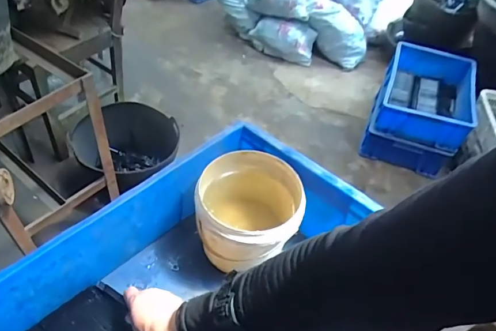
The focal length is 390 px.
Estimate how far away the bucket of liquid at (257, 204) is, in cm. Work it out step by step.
Opposite edges: (243, 150), (243, 271)
Physical size ~ 19.0 cm
Size in pixels = 271 - 150 = 121 px
Distance = focal length * physical size / size in pixels = 390 * 19.0 / 121 = 61.2 cm
